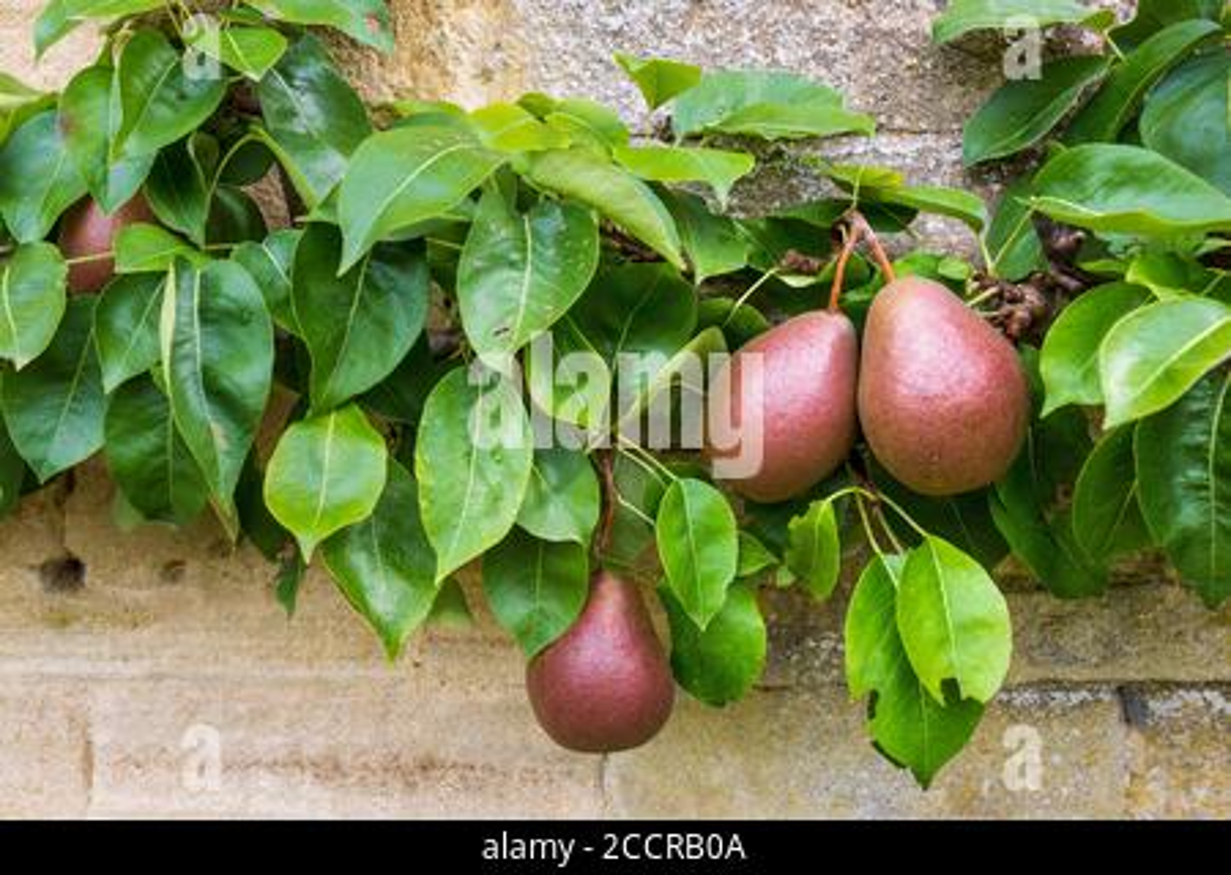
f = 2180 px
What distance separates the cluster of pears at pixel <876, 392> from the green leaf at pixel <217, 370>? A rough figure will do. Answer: 23 centimeters
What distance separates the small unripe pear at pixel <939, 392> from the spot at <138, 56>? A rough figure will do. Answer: 31 centimeters
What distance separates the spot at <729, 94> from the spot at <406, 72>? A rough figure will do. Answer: 13 centimeters
